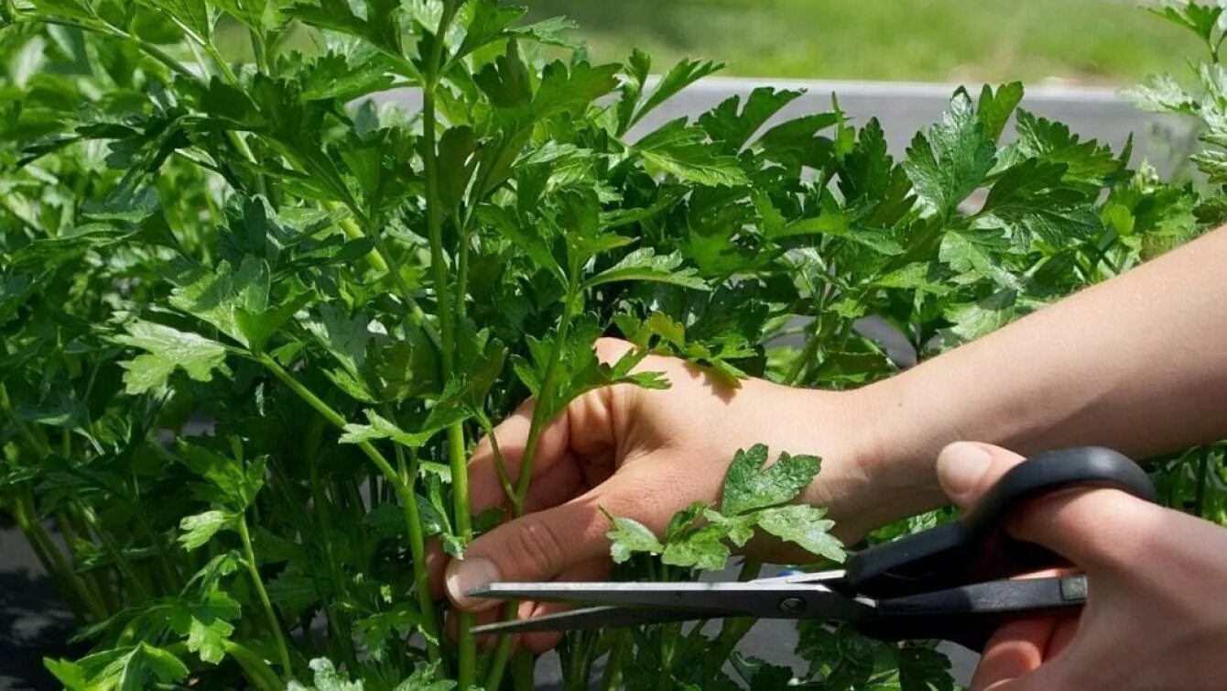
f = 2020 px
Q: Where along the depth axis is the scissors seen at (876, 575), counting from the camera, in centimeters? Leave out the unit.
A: 58.7
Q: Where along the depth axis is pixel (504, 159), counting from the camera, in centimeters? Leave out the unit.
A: 55.5
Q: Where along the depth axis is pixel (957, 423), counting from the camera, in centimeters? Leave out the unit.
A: 61.4
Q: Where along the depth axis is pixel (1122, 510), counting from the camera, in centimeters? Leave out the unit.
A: 54.6
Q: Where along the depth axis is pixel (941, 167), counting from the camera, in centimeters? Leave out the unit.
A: 61.4
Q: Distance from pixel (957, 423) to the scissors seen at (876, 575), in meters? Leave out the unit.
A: 0.058
